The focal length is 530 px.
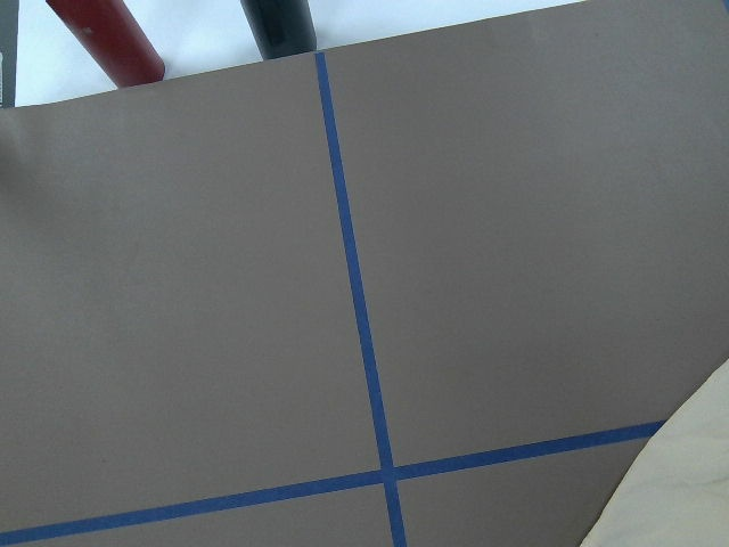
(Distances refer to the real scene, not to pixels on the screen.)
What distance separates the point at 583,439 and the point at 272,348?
257mm

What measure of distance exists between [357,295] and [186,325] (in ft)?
0.49

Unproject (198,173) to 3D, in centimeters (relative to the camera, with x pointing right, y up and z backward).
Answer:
(-15.5, 9.6, -49.4)

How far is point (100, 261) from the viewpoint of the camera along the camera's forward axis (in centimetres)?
47.6

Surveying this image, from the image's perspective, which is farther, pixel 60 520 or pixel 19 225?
pixel 19 225

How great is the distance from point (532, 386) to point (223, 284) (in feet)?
0.89

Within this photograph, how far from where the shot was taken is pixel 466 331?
437mm

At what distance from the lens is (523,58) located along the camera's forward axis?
504mm

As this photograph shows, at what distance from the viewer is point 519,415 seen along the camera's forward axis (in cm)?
41.5

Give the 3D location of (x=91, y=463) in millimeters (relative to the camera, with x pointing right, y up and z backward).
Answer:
(-221, -151, -427)

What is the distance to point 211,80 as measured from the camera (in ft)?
1.71

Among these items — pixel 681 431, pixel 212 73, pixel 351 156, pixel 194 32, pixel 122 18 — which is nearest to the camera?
pixel 681 431

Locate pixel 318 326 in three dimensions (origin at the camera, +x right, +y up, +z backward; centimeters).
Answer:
(-3.9, -4.2, -44.6)

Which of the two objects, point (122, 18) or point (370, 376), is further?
point (122, 18)

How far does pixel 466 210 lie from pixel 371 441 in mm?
212

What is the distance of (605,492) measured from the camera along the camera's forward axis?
39.6 cm

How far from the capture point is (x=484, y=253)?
454 mm

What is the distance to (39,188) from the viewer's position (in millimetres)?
501

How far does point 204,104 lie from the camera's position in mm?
514

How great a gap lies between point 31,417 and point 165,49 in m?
0.44

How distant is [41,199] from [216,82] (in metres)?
0.20

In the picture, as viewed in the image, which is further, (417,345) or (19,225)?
(19,225)

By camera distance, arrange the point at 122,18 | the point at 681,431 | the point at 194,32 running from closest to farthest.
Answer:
the point at 681,431 < the point at 122,18 < the point at 194,32
